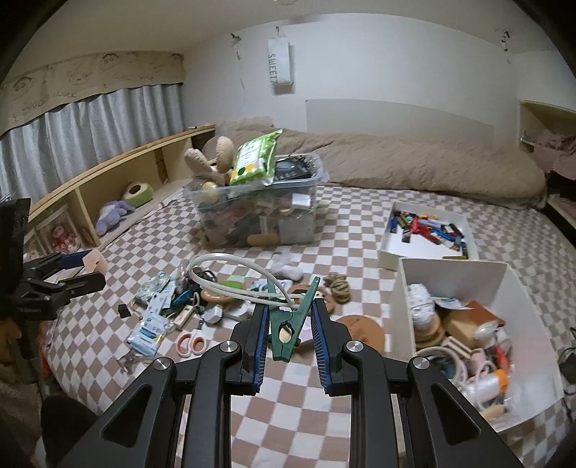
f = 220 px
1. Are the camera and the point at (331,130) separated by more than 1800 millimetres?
no
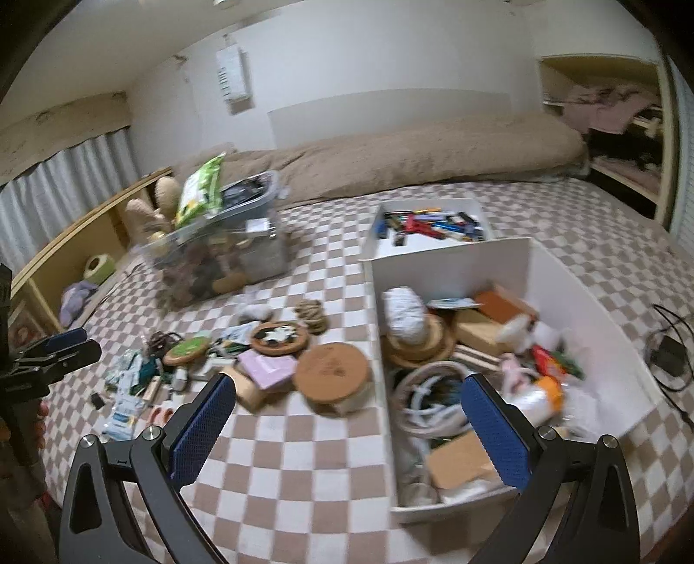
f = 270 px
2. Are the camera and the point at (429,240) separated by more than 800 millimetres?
no
